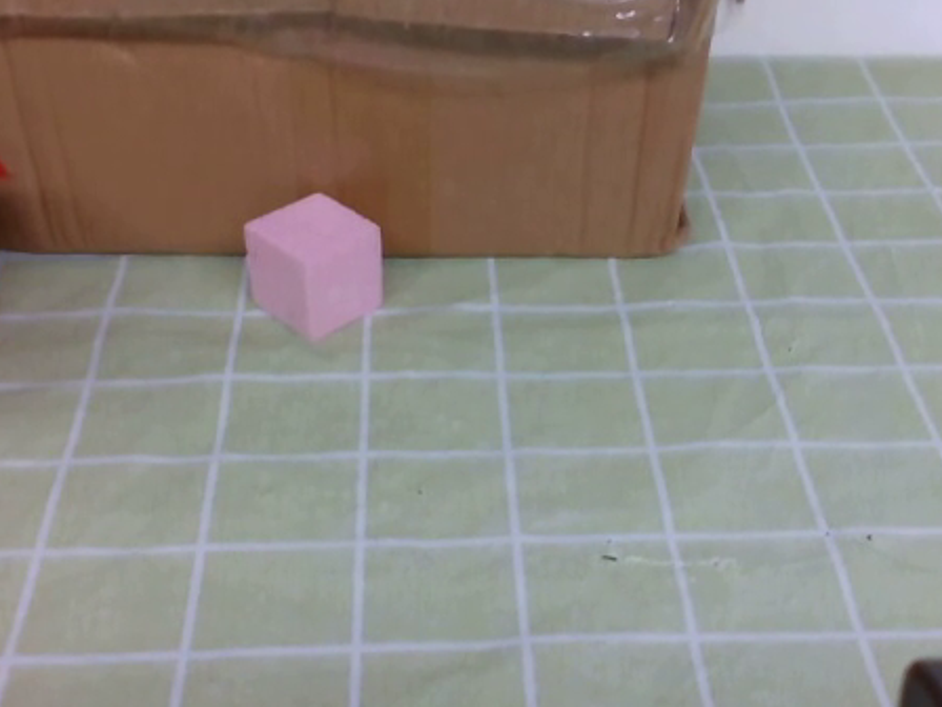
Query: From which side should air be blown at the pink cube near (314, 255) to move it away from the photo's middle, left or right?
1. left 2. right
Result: 2
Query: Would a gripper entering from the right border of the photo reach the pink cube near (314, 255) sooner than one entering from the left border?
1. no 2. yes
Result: 1
